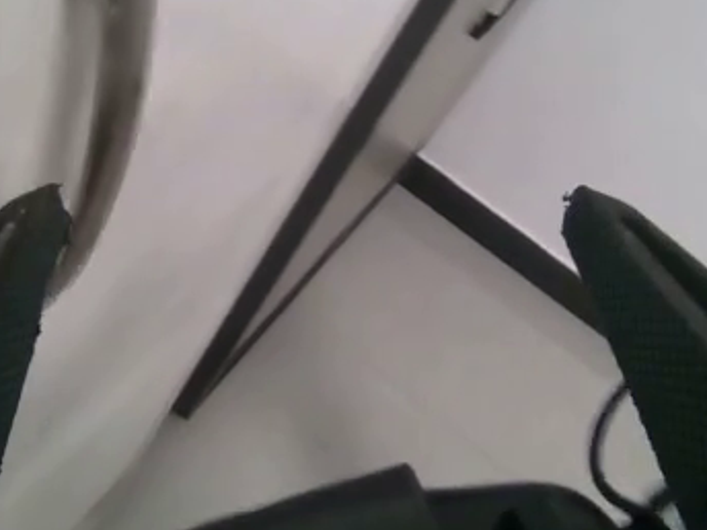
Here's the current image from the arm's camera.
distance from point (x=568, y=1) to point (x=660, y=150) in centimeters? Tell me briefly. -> They're about 24.5 cm apart.
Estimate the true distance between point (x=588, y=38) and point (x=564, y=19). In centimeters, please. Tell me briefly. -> Roughly 4.1 cm.
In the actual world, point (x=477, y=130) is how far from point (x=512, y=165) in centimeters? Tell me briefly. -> They're about 7.6 cm apart.
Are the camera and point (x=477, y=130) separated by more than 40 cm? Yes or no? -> Yes
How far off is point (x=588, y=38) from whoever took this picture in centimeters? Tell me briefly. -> It's about 91.5 cm away.
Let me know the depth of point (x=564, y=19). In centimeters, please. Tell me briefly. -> That's 91.1 cm.
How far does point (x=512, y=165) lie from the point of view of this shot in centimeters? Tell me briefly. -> Around 105.3 cm.
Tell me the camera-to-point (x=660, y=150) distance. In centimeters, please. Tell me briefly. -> It's 96.9 cm away.
